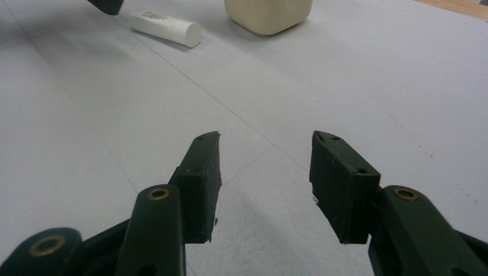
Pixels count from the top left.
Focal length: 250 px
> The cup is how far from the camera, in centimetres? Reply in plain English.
The z-distance from the camera to the cup is 24.6 centimeters.
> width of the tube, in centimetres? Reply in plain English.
The tube is roughly 2.2 centimeters across.
